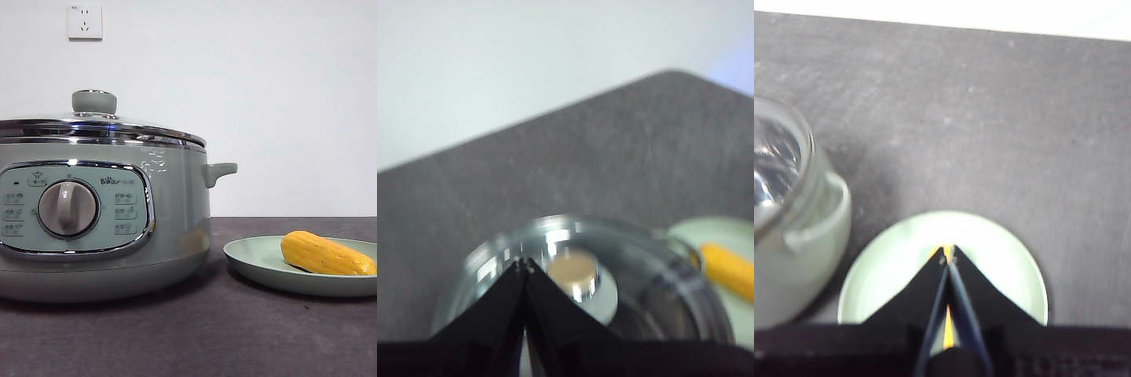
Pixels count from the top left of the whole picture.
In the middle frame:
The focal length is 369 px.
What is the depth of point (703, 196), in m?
0.62
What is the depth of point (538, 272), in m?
0.12
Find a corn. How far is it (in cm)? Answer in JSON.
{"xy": [742, 278], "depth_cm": 46.2}
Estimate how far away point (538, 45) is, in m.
0.79
